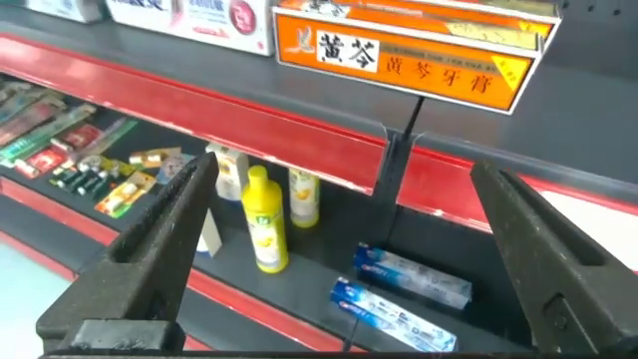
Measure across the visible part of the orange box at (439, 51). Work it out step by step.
True size ≈ 19.2 cm
Endpoints: (274, 20), (535, 69)
Apparent size = √((535 - 274)² + (69 - 20)²) = 266 px
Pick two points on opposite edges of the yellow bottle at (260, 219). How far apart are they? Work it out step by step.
True size ≈ 5.3 cm
Endpoints: (247, 221), (283, 217)
Apparent size = √((283 - 247)² + (221 - 217)²) = 36 px
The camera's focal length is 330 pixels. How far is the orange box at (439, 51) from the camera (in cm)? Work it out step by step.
Distance = focal length × true size / apparent size = 330 × 19.2 / 266 = 23.8 cm
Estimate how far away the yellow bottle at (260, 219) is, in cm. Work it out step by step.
Distance = focal length × true size / apparent size = 330 × 5.3 / 36 = 48.6 cm
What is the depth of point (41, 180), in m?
0.73
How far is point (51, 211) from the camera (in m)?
0.71
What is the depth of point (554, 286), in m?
0.08
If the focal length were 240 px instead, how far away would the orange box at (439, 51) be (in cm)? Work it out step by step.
Distance = focal length × true size / apparent size = 240 × 19.2 / 266 = 17.3 cm
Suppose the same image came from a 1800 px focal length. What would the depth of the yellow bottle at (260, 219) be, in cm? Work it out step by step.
Distance = focal length × true size / apparent size = 1800 × 5.3 / 36 = 265.0 cm
